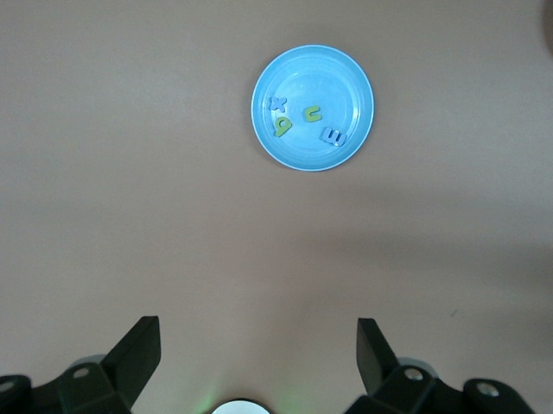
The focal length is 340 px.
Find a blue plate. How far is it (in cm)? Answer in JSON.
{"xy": [312, 99], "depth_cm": 56.2}
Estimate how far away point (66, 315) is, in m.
0.664
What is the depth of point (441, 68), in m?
0.550
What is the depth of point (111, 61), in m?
0.562
